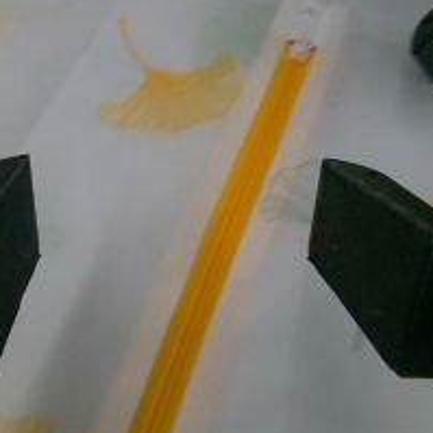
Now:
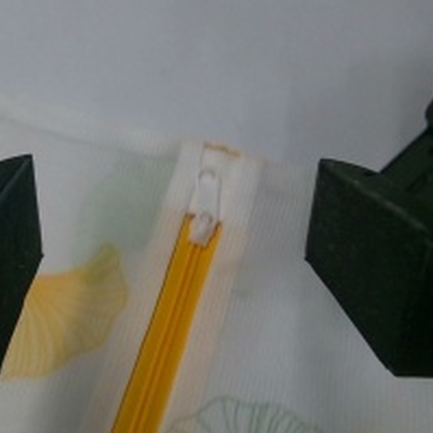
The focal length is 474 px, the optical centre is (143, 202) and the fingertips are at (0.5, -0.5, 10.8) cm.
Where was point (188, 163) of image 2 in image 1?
[289, 6]
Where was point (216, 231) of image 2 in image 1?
[312, 53]
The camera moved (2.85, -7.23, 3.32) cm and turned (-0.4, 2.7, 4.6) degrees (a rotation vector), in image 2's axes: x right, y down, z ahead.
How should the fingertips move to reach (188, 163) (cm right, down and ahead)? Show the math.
Same point in image 1: (289, 6)
Lens distortion: small
Without the rotation = (289, 6) rotated by (0.4, -2.7, -4.6) degrees = (249, -6)
Disparity in y = -6 - 163 = -169 px
Pixels from centre = -6 - 202 = -208 px
Depth = (focal length * move down - pixels from centre * move ahead) / disparity = (474 * (-7.23) - (-208) * 3.32) / (-169) = (-3427.02 - (-690.56)) / (-169) = -2736.46 / (-169) = 16.2 cm
Right of the camera = (x - centre x) * depth / focal length = (188 - 143) * 16.2 / 474 = 1.5 cm
Down from the camera = (y - centre y) * depth / focal length = (163 - 202) * 16.2 / 474 = -1.3 cm
From the fingertips = (right, down, depth) - fingertips = (1.5, -1.3, 16.2) - (0.5, -0.5, 10.8) = (1.0, -0.8, 5.4) cm
If I closed now, would that point be between the fingertips? no
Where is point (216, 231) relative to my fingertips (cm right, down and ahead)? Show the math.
Same point in image 1: (312, 53)
Lens distortion: small
Without the rotation = (312, 53) rotated by (0.4, -2.7, -4.6) degrees = (275, 40)
Disparity in y = 40 - 231 = -191 px
Pixels from centre = 40 - 202 = -162 px
Depth = (focal length * move down - pixels from centre * move ahead) / disparity = (474 * (-7.23) - (-162) * 3.32) / (-191) = (-3427.02 - (-537.84)) / (-191) = -2889.18 / (-191) = 15.1 cm
Right of the camera = (x - centre x) * depth / focal length = (216 - 143) * 15.1 / 474 = 2.3 cm
Down from the camera = (y - centre y) * depth / focal length = (231 - 202) * 15.1 / 474 = 0.9 cm
From the fingertips = (right, down, depth) - fingertips = (2.3, 0.9, 15.1) - (0.5, -0.5, 10.8) = (1.8, 1.4, 4.3) cm
If I closed now, would that point be between the fingertips? no
